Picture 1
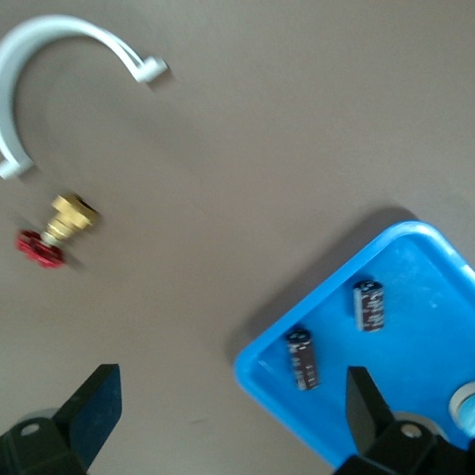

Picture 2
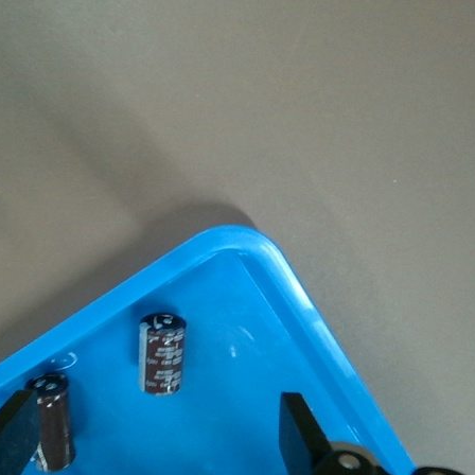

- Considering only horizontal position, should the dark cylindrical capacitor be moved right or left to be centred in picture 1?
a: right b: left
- b
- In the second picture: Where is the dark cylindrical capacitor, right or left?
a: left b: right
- a
